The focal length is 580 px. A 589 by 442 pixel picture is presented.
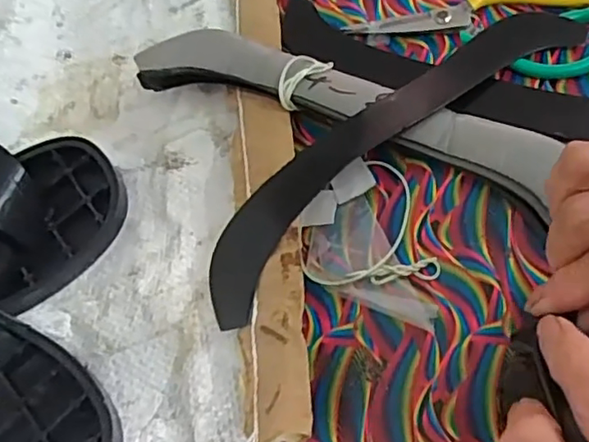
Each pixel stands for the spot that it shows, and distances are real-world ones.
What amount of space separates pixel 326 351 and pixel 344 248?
0.058 metres

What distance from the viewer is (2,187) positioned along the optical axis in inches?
14.67

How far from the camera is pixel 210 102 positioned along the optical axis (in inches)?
15.97

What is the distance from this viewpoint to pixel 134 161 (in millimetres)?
409

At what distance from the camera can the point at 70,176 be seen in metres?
0.399

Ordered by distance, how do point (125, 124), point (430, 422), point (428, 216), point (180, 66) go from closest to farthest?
point (430, 422)
point (428, 216)
point (180, 66)
point (125, 124)

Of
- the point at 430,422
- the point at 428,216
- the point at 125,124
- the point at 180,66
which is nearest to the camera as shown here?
the point at 430,422

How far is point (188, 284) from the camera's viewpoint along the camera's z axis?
0.347 m

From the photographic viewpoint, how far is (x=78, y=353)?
0.366 metres

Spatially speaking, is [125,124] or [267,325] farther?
[125,124]

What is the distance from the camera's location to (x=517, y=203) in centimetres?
32.8

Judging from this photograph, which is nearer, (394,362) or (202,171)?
(394,362)

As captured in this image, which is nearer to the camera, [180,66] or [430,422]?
[430,422]

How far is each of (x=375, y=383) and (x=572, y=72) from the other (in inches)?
9.19

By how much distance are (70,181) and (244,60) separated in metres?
0.134

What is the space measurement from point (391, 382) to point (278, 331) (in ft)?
0.225

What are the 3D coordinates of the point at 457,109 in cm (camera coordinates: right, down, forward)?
(10.6, -7.2, 35.7)

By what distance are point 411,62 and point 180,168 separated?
0.170m

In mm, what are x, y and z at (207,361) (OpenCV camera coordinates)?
(-42, 71, 322)

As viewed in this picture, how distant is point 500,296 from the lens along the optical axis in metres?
0.312

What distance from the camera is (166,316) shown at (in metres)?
0.340

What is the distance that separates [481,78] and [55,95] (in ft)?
1.005

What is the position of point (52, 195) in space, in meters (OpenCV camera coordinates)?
(-0.146, -0.018, 0.395)
